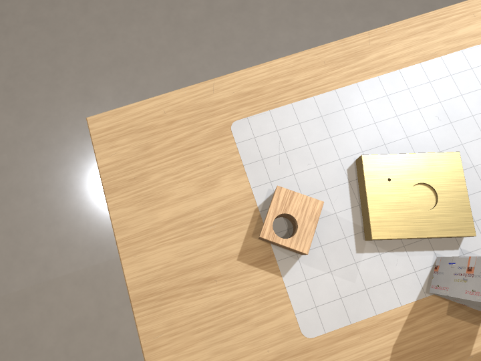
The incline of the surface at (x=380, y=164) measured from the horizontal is 0 deg.
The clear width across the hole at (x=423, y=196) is 3.6 cm.
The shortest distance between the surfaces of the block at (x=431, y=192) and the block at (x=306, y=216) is 5.8 cm.
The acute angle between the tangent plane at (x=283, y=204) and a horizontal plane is 0 deg.
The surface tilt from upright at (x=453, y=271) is 0 deg.
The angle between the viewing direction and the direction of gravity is 13 deg.
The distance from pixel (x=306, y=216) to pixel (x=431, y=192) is 16.7 cm.
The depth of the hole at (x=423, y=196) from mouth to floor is 0.3 cm.
